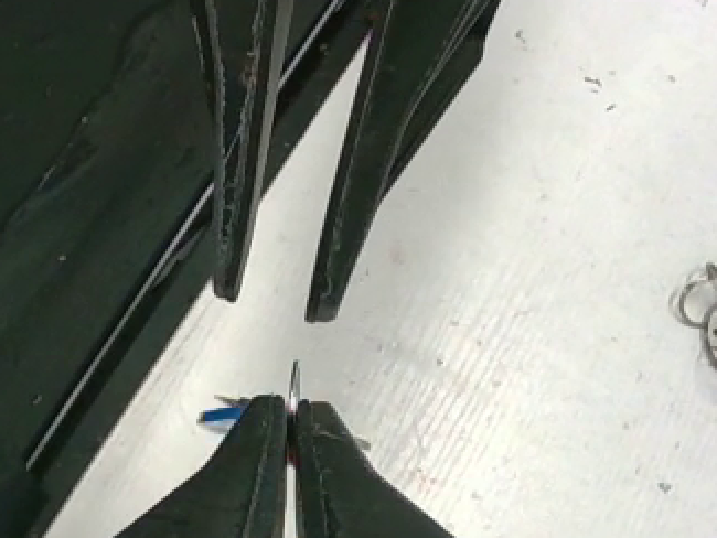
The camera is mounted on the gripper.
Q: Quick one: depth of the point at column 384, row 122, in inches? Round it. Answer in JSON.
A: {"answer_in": 6}
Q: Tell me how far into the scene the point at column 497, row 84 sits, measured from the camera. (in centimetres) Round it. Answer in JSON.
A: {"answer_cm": 44}
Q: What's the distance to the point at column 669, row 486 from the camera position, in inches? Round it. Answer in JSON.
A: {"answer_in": 15}
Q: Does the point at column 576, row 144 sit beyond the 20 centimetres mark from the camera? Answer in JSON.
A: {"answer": true}
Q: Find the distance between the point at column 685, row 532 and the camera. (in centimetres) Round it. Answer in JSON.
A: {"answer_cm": 38}
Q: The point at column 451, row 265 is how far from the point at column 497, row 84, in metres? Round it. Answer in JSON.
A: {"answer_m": 0.10}
